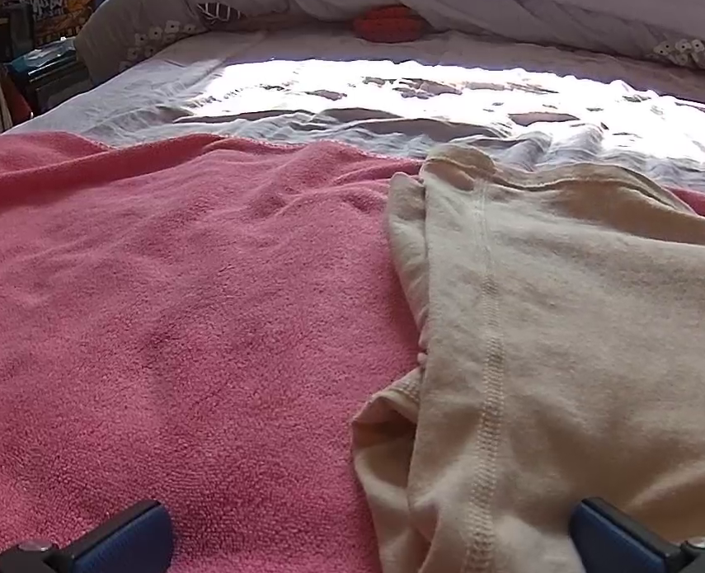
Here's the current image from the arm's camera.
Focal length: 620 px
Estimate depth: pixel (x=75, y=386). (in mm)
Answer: The depth is 182 mm.
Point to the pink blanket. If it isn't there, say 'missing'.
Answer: (x=42, y=340)
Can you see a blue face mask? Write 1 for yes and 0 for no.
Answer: 0
